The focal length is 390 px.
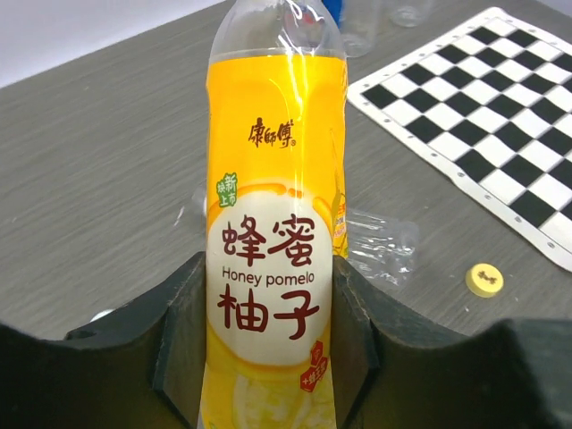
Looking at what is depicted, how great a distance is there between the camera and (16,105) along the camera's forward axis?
491 mm

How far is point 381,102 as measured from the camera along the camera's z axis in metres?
0.50

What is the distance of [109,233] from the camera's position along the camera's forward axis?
0.39 meters

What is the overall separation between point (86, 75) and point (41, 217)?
235 mm

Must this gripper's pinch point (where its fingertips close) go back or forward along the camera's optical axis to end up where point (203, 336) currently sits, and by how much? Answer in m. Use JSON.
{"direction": "back", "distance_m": 0.027}

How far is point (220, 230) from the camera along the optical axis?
11.8 centimetres

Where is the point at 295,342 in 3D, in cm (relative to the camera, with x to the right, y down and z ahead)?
(0.3, 3.8, 11.6)

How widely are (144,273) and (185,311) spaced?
0.958ft

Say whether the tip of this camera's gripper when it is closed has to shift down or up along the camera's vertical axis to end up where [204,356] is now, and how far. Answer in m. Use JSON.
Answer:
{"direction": "down", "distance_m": 0.027}

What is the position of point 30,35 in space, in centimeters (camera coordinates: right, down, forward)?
(-34.8, -24.5, 51.1)

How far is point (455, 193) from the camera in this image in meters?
0.43

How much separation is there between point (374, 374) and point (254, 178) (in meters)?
0.06

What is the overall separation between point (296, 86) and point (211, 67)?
30 millimetres

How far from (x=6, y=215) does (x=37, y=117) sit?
15.1 cm

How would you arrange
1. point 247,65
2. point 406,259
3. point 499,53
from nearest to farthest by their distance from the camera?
point 247,65 < point 406,259 < point 499,53

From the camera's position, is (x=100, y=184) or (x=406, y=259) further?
(x=100, y=184)

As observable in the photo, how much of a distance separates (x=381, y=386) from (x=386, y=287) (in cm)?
27.9

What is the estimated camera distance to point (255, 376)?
116 mm

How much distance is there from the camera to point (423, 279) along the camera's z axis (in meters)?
0.37

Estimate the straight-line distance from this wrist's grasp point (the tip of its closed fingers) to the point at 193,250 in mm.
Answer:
249

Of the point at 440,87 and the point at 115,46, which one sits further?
the point at 115,46

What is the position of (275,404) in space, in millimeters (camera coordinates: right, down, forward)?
(-3, 58, 116)

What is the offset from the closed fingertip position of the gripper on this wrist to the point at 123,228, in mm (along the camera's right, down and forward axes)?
(-160, -4, 246)

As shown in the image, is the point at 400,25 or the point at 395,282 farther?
the point at 400,25

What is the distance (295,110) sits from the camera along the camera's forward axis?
113 millimetres

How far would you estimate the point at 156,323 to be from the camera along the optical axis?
0.08 m

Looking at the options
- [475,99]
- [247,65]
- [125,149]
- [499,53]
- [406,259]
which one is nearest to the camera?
[247,65]
